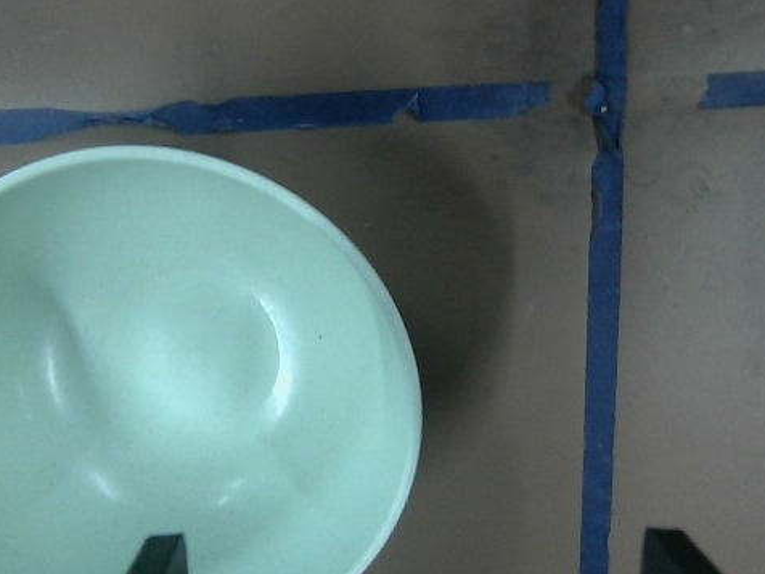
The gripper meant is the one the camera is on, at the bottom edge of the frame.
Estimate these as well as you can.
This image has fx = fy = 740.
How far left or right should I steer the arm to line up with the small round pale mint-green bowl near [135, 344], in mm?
Left 80 mm
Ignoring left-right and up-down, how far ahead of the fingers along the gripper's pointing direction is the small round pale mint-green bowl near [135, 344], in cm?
Approximately 7 cm
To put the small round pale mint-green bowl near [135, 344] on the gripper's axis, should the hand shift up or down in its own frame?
Up
